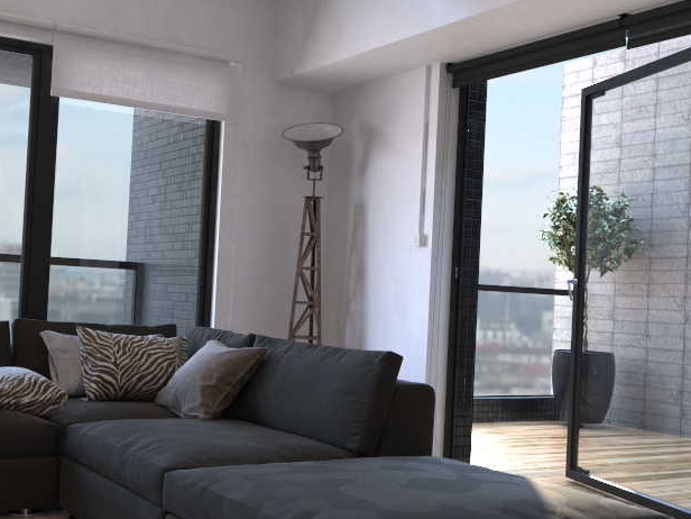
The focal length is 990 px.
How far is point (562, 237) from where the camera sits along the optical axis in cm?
781

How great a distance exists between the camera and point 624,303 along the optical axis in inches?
190

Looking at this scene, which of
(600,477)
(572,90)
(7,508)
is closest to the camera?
(7,508)

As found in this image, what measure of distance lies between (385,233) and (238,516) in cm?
297

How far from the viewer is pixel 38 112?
16.1ft

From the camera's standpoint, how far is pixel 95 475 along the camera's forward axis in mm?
3358

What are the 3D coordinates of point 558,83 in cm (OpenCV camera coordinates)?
(915, -756, 4321)

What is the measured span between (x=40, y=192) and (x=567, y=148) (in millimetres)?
5099

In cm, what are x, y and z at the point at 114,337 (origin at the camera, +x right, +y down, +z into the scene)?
(-99, 34, 425)

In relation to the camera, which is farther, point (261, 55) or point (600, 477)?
point (261, 55)

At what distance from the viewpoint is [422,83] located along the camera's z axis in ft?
16.6

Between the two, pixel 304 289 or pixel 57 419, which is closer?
pixel 57 419

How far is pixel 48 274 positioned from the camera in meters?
4.94

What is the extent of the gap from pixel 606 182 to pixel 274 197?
5.87 feet

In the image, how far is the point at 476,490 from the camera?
8.39 feet

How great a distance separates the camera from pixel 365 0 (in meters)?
4.83

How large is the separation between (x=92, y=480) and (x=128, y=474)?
348 millimetres

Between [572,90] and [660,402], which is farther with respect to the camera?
[572,90]

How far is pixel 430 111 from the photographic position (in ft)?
16.4

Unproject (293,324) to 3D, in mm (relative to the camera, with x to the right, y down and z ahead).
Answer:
(-282, 349, 5364)

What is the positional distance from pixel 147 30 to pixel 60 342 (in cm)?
179

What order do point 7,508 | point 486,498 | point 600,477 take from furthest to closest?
point 600,477
point 7,508
point 486,498

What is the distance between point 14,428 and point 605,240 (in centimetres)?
299
